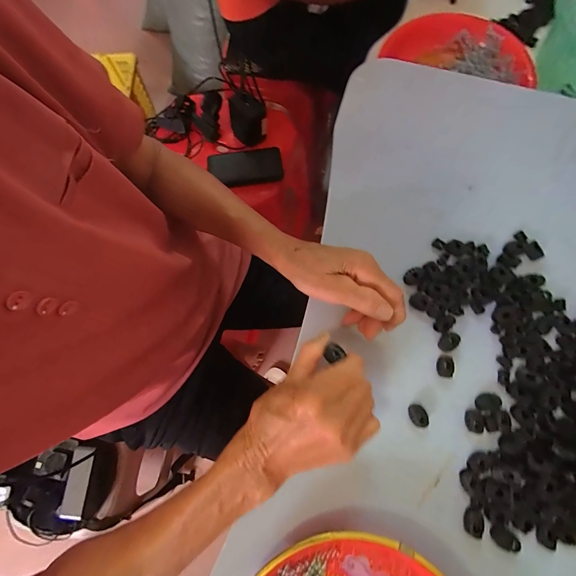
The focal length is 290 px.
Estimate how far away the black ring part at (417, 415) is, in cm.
28.8
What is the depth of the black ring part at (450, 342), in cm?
30.5
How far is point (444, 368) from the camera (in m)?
0.29
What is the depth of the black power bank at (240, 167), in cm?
64.3
